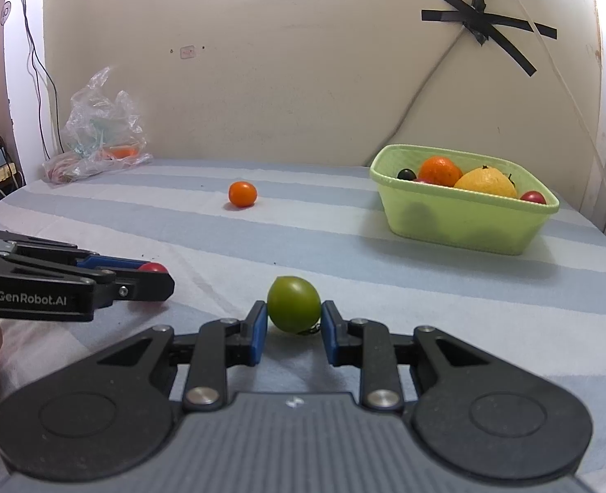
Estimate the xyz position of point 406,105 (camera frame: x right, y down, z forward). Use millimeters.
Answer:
(165, -220, 426)

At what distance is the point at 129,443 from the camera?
3.9cm

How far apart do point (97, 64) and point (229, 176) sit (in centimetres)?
52.6

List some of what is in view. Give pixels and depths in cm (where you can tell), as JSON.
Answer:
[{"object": "green fruit", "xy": [293, 305], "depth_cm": 13.9}, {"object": "tub", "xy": [464, 218], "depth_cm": 21.8}, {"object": "crumpled clear plastic bag", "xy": [98, 136]}, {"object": "red fruit", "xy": [153, 268]}]

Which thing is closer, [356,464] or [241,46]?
[356,464]

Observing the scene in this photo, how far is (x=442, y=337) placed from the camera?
83 millimetres

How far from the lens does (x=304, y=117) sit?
0.49 meters

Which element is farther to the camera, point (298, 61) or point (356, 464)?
point (298, 61)

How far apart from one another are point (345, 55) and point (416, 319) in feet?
1.37

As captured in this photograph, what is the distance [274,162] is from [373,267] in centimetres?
34.8

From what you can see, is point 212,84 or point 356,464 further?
point 212,84

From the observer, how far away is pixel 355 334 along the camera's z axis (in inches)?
4.08

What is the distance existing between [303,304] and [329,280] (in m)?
0.07

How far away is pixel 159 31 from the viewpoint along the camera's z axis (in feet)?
1.50

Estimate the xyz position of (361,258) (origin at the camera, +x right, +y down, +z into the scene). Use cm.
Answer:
(4.5, 0.9, 23.4)

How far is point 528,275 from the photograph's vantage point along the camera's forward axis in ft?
0.65

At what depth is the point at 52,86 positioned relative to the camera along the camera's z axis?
592 millimetres

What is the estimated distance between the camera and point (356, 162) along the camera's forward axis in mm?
500
